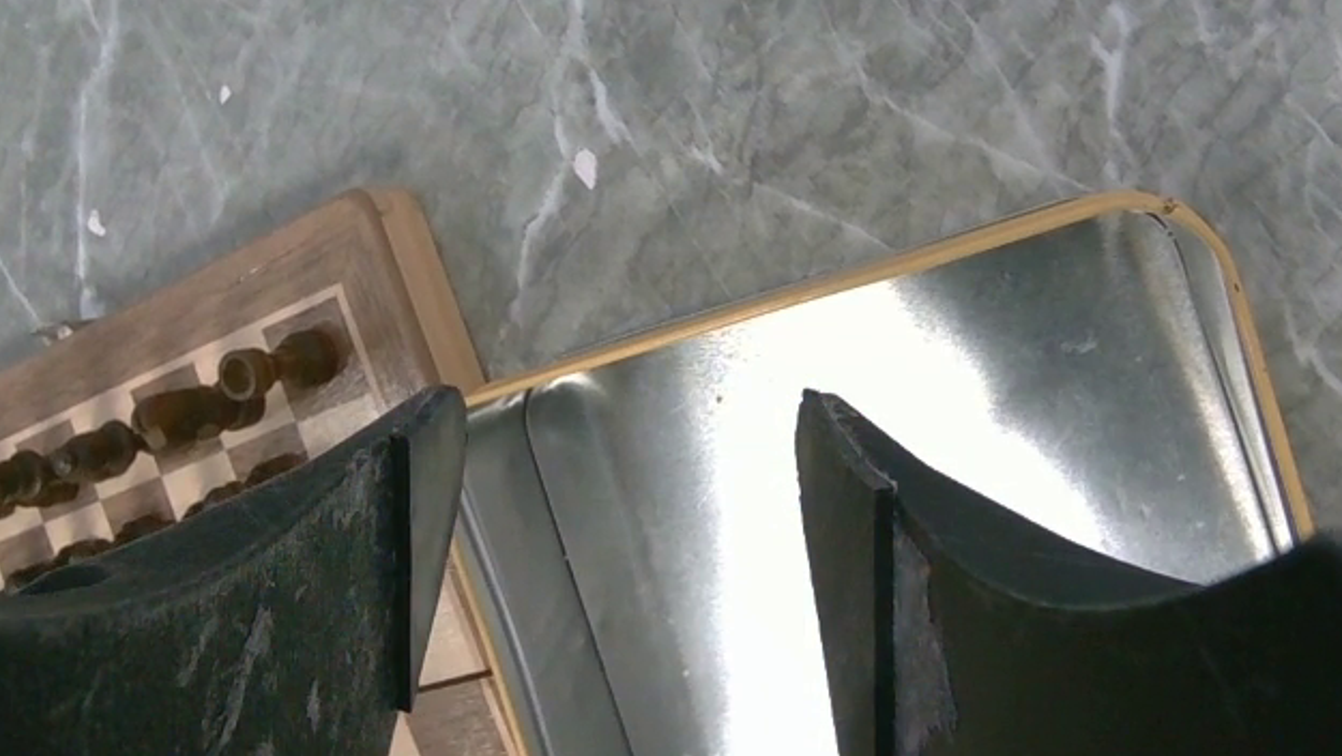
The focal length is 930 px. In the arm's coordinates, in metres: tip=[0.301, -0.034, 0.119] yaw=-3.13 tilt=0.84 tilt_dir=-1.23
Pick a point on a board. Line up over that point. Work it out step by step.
Board: pixel (342, 273)
Where the gripper would land: (783, 335)
Error right in the picture ~ -0.125 m
Error up in the picture ~ 0.015 m
Picture right, in the arm's axes = (cos(yaw), sin(yaw)) = (cos(-3.13), sin(-3.13)) = (-1.000, -0.012)
Picture up, in the arm's axes = (-sin(yaw), cos(yaw)) = (0.012, -1.000)
Move = error right * picture right + error up * picture up = -0.125 * (-1.000, -0.012) + 0.015 * (0.012, -1.000) = (0.125, -0.013) m
Target = tip + move = (0.301, -0.034) + (0.125, -0.013) = (0.426, -0.047) m
Length of the move = sqrt(0.125**2 + (-0.013)**2) = 0.126 m
Lined up before moving (within 0.02 m)? 0.126 >= 0.02, so no
